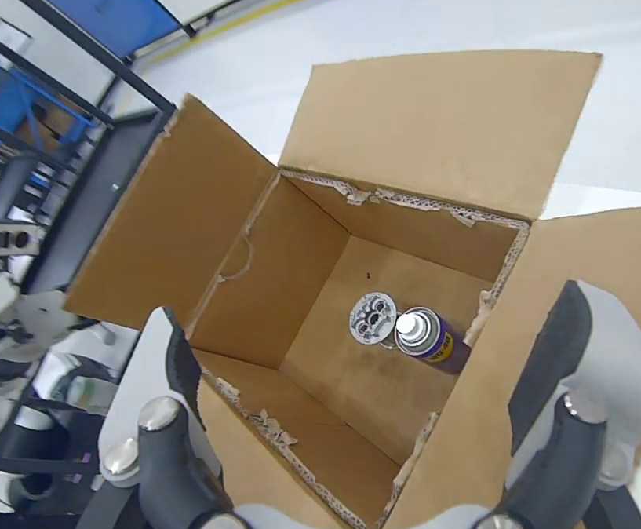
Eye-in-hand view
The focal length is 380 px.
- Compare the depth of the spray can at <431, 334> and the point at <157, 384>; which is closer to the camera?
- The point at <157, 384>
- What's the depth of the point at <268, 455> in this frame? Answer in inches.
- 11.5 inches
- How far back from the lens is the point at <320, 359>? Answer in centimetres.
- 48.5 centimetres
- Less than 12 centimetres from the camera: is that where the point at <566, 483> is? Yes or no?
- Yes
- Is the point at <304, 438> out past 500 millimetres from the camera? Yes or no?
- No
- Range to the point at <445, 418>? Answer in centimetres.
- 22.5 centimetres
